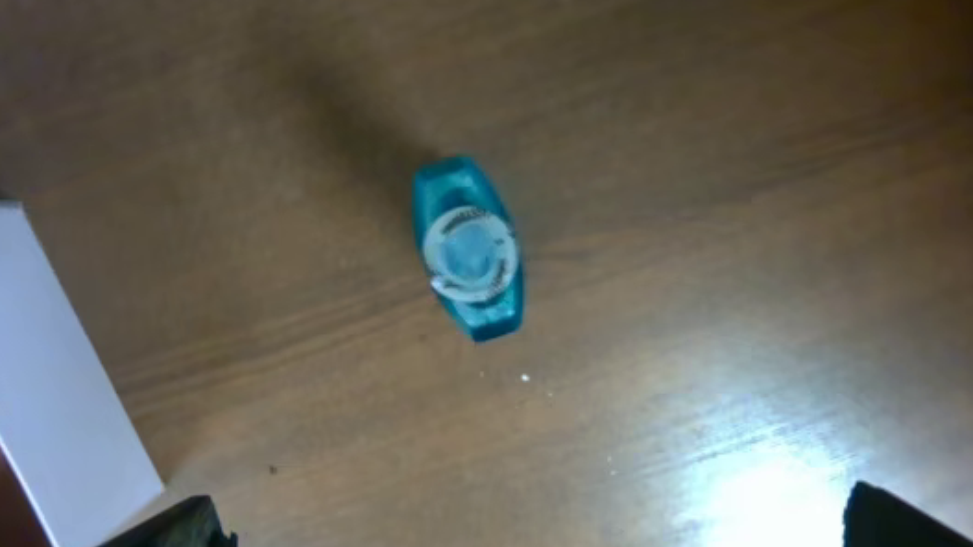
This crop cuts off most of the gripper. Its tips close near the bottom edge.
Q: How far off is the blue bottle at 468,244 from the hand's fingertips? A rough figure will do. Reply in plain English.
A: That's about 12 cm.
